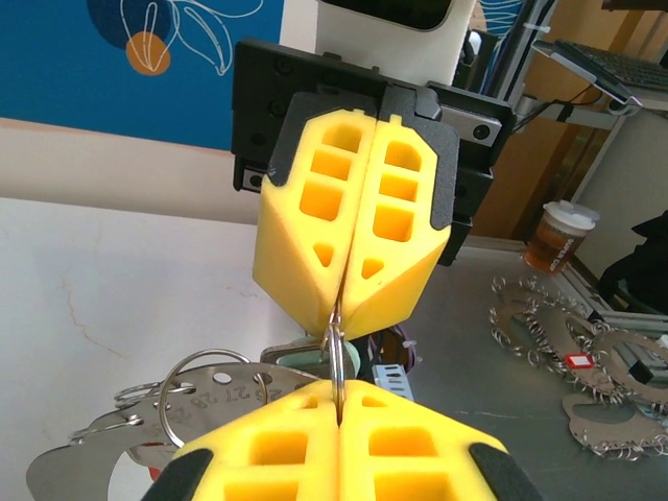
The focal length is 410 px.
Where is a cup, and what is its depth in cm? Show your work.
Position in the image: (565, 224)
Opposite edges: (547, 273), (574, 205)
Size in pixels = sqrt((574 - 547)^2 + (273 - 205)^2) = 73 px
Actual size ≈ 14.3 cm
Distance = focal length * actual size / size in pixels = 410 * 14.3 / 73 = 80.3 cm
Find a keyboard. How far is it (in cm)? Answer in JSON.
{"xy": [634, 72], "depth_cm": 59.3}
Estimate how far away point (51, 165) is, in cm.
68.0
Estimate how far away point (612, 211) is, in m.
2.260
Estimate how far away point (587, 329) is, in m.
0.679
